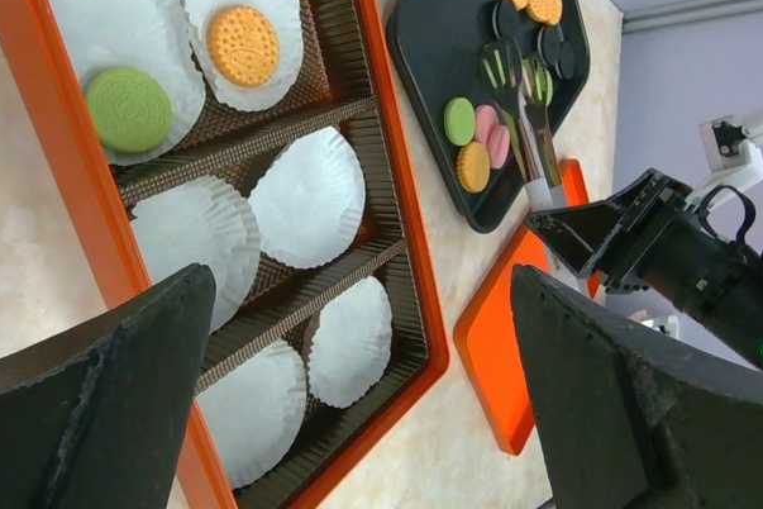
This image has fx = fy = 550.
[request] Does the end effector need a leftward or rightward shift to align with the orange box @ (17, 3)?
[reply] Left.
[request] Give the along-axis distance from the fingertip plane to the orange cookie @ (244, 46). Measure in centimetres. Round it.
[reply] 20 centimetres.
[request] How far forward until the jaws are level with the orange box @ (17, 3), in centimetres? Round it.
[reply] 12 centimetres.
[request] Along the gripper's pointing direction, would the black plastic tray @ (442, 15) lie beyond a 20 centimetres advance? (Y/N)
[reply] Y.
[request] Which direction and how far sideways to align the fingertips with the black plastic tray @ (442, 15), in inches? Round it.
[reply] 3 inches right.
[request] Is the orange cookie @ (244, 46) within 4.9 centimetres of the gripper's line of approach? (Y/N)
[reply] N.
